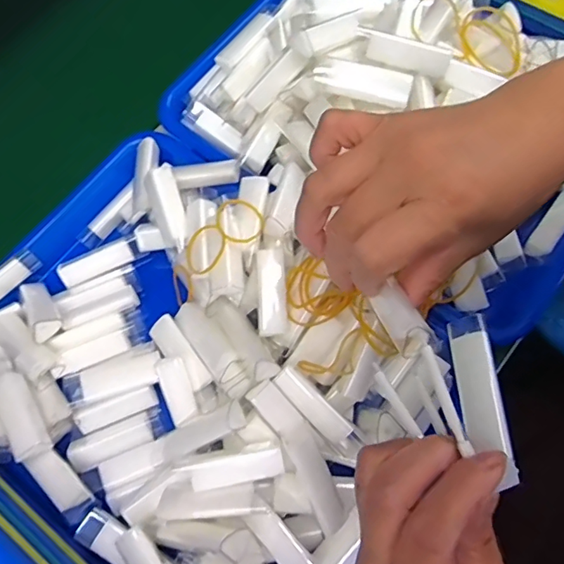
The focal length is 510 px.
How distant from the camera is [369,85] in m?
0.338

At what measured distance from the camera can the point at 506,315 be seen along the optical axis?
35.9 cm

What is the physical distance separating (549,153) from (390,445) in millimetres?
145

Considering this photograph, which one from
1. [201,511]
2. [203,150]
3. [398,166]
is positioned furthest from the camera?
[203,150]

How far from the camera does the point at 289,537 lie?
0.963 ft

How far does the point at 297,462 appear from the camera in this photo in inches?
11.50

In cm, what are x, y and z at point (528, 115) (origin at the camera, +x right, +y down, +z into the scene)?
(10.8, -7.3, 22.2)

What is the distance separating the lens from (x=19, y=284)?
374mm

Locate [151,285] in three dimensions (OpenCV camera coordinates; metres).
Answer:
(-0.102, 0.003, 0.396)

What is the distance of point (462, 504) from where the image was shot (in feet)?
0.589

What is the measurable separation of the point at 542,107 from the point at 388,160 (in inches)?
2.91

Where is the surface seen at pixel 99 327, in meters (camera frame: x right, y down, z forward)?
(-0.130, 0.032, 0.360)

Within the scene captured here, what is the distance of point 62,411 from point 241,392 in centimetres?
12.5

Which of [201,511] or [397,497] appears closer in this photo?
[397,497]

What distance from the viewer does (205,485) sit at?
11.61 inches

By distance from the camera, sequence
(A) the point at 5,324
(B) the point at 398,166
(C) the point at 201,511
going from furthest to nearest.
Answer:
(A) the point at 5,324 → (C) the point at 201,511 → (B) the point at 398,166

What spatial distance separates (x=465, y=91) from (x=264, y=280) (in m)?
0.187

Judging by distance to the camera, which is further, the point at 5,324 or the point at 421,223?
the point at 5,324

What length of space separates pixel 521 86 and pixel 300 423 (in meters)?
0.218

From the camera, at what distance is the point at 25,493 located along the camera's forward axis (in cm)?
31.5

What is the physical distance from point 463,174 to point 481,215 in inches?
0.79

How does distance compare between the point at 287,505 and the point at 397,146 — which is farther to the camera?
the point at 287,505

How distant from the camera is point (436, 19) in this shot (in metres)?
0.363
